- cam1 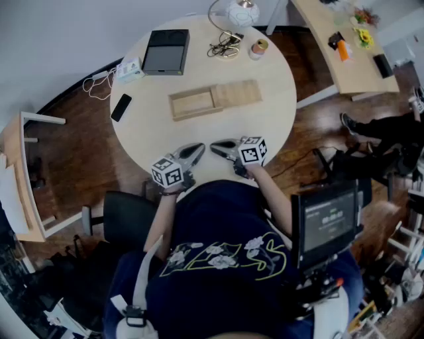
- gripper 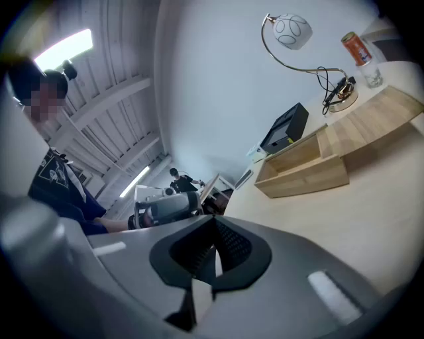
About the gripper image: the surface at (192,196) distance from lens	14 centimeters
